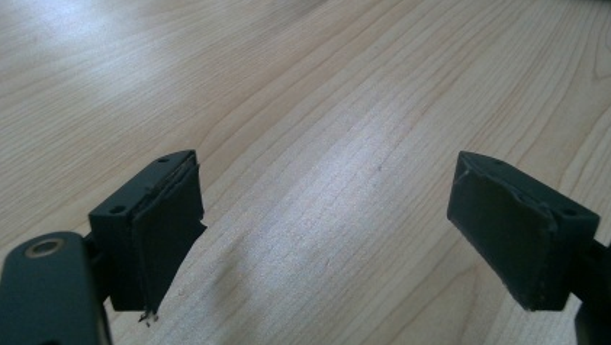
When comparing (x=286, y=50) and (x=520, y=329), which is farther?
(x=286, y=50)

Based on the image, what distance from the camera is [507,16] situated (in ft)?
0.666

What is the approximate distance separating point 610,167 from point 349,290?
0.136 metres

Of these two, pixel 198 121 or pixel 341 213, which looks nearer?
pixel 341 213

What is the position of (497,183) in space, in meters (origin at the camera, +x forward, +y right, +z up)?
(0.079, 0.049, -0.003)

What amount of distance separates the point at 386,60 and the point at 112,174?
0.156 metres

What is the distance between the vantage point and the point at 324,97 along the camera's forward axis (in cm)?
16.7

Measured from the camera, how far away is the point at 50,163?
147 mm

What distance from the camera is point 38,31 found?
0.196 m

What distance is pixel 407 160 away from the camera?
14.7cm

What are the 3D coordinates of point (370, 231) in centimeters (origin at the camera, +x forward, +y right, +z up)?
(13.0, 2.7, -2.4)

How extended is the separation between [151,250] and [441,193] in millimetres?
117

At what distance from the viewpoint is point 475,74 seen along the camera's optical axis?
0.577ft

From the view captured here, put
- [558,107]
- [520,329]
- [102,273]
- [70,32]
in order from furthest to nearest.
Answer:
[70,32] → [558,107] → [520,329] → [102,273]

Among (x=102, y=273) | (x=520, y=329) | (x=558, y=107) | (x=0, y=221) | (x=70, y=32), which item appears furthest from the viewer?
(x=70, y=32)

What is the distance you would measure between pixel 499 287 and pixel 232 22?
20.1 cm

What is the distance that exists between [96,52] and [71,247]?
0.546 feet

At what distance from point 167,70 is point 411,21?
0.153 metres

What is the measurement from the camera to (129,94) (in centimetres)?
16.9

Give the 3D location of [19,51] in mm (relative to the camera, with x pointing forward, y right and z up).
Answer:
(186, -169, 72)

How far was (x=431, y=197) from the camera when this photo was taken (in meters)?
0.138

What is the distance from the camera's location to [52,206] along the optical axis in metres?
0.136

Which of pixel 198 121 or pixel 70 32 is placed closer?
pixel 198 121
